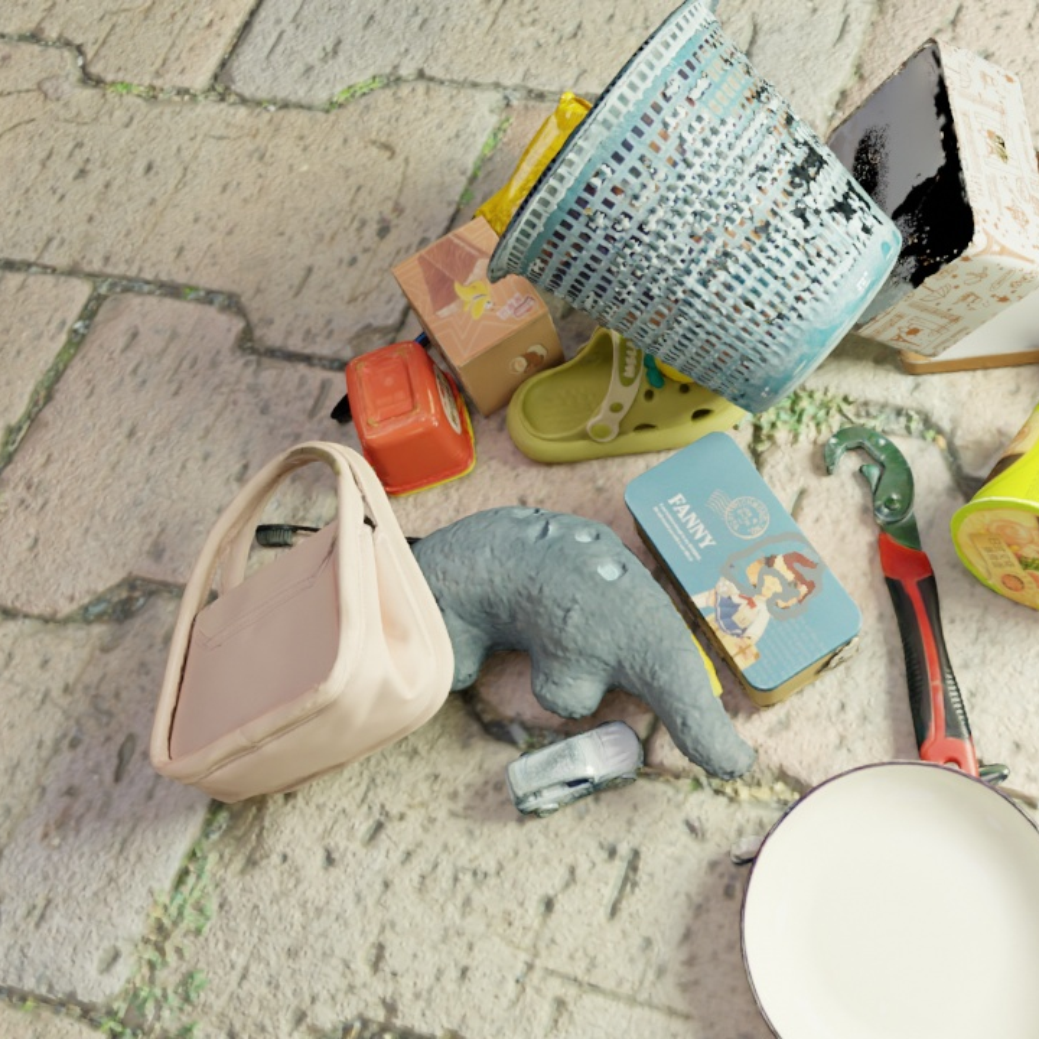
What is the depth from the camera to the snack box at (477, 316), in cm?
96.4
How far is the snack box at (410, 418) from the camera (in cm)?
95.2
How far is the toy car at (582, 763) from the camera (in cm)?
84.6
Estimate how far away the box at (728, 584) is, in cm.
86.5
